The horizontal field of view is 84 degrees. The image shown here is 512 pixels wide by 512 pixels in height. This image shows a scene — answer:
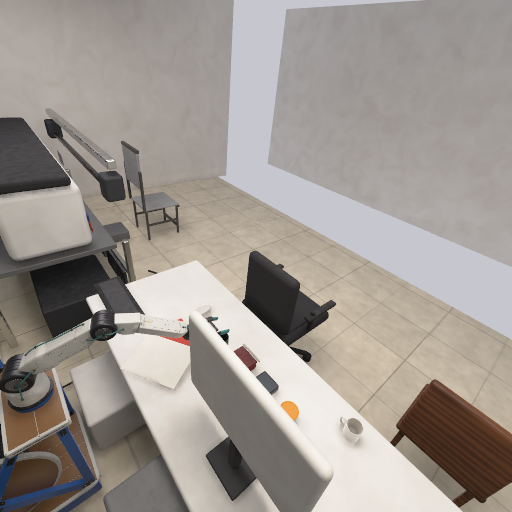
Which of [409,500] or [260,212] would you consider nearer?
[409,500]

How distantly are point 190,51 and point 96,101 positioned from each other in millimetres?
1933

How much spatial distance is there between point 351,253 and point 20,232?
4050 mm

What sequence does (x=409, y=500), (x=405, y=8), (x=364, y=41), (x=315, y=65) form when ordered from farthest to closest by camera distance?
1. (x=315, y=65)
2. (x=364, y=41)
3. (x=405, y=8)
4. (x=409, y=500)

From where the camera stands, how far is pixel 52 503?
1.587m

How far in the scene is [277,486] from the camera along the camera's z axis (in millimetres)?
954

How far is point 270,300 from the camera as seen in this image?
6.887 ft

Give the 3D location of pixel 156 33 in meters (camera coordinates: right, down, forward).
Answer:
(-1.652, -3.695, 4.697)

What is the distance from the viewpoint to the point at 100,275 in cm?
284.9

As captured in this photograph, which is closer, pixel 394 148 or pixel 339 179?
pixel 394 148

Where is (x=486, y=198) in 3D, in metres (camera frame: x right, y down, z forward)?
(3.778, -0.942, 4.636)

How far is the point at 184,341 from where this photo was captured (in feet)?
6.083

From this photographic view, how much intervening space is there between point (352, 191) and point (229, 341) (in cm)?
551.4

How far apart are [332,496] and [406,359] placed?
1987 mm

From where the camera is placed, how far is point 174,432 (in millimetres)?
1414

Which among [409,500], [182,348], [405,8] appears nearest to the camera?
[409,500]

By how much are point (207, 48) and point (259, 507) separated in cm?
652.2

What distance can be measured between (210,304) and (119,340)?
2.174ft

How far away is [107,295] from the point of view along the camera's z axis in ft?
6.952

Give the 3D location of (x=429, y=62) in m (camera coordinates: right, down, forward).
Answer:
(2.873, -3.204, 4.684)

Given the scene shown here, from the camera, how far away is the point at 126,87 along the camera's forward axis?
479.0cm

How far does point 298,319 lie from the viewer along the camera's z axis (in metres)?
2.287

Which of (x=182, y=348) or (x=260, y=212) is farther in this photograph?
(x=260, y=212)
